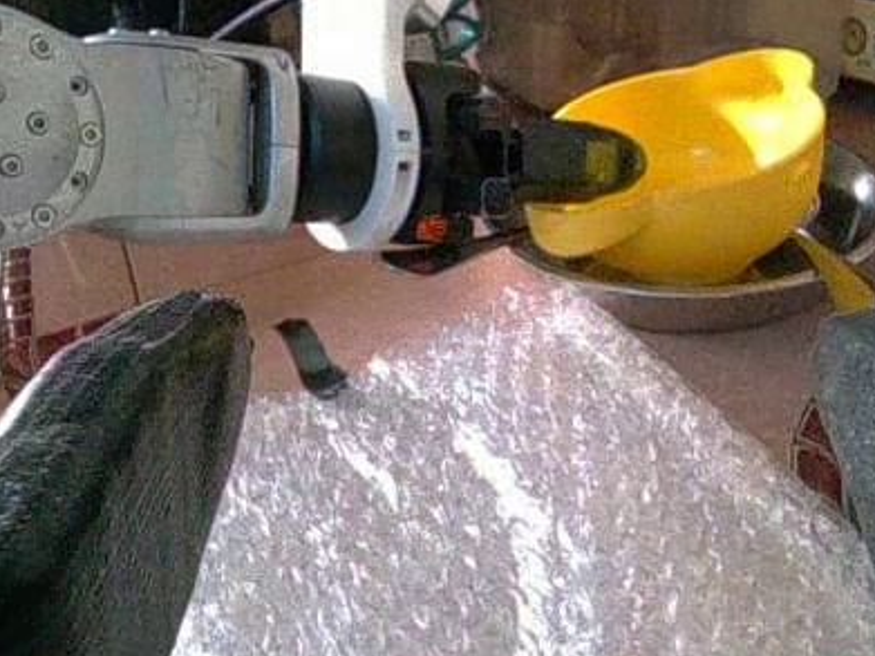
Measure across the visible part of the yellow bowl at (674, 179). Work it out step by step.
Real size ≈ 11.0 cm
Opposite edges: (529, 214), (823, 145)
Size in the image = √((823 - 529)² + (214 - 145)²) = 302 px
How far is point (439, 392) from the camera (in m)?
0.293
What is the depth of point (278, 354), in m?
0.353
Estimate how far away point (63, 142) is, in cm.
21.5
